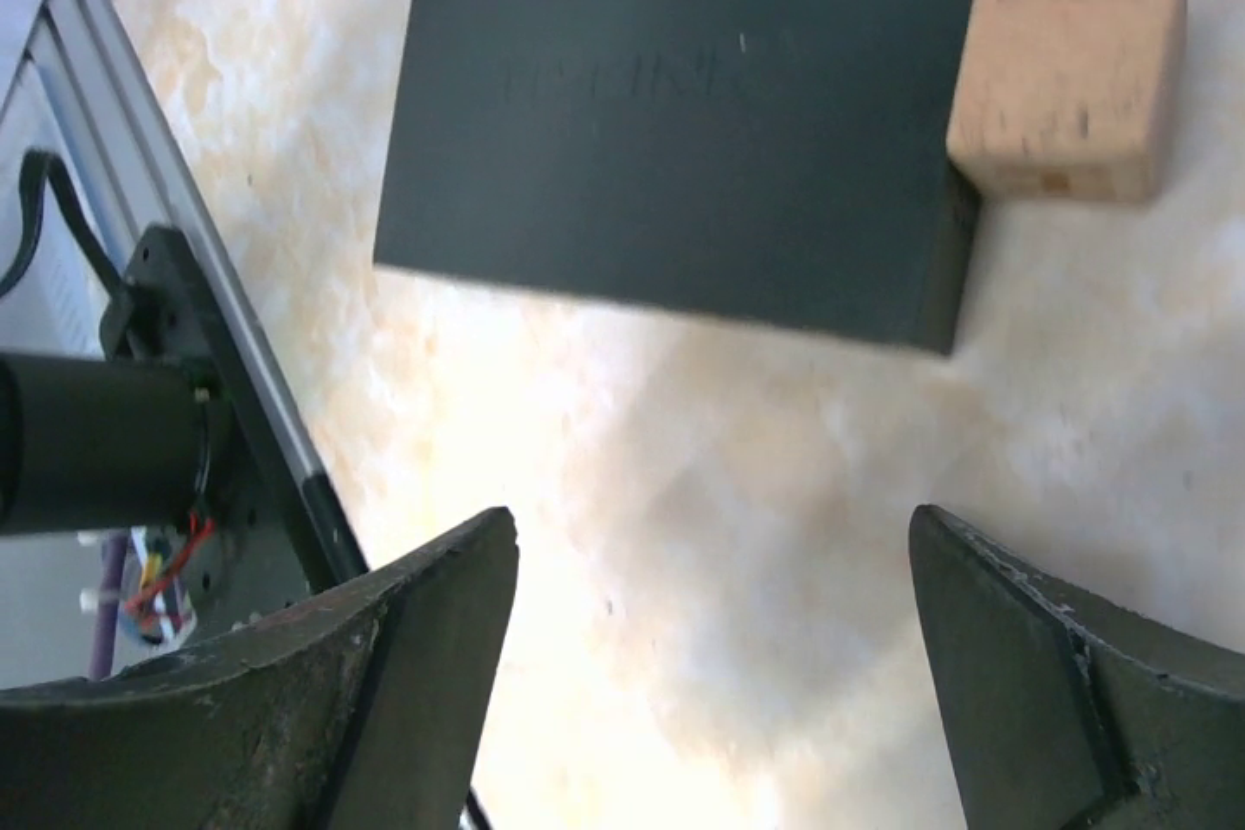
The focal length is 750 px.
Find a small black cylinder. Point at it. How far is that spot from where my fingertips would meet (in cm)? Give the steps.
Where the fingertips would meet: pixel (713, 523), depth: about 14.9 cm
Small black cylinder: pixel (104, 422), depth: about 24.8 cm
Forward = object depth - fingertip depth = 24.8 - 14.9 = 9.9 cm
Right of the fingertips: about -20.7 cm
Down from the fingertips: about -2.0 cm
Total distance = sqrt(forward^2 + right^2 + down^2) = sqrt(9.9^2 + (-20.7)^2 + (-2.0)^2) = 23.0 cm
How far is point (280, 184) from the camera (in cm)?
28.2
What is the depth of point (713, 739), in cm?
17.6
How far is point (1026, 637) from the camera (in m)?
0.09
